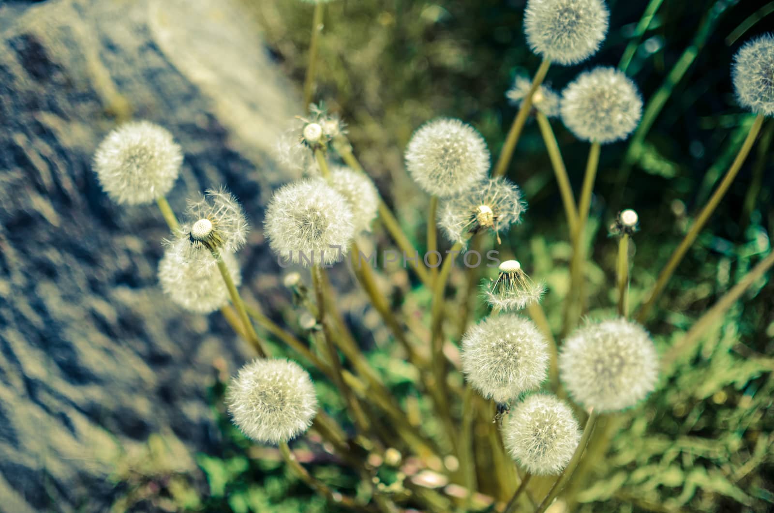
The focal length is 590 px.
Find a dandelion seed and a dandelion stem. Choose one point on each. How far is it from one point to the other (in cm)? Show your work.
Dandelion seed: pixel (609, 365), depth ≈ 24.3 cm
Dandelion stem: pixel (700, 221), depth ≈ 31.8 cm
Offset in the image plane ≈ 10.0 cm
Depth offset = 31.8 − 24.3 = 7.5 cm
Total distance = √(offset in the image plane² + depth offset²) = √(10.0² + 7.5²) = 12.5 cm
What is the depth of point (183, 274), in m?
0.31
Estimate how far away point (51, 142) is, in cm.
39.4
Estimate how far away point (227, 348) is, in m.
0.45
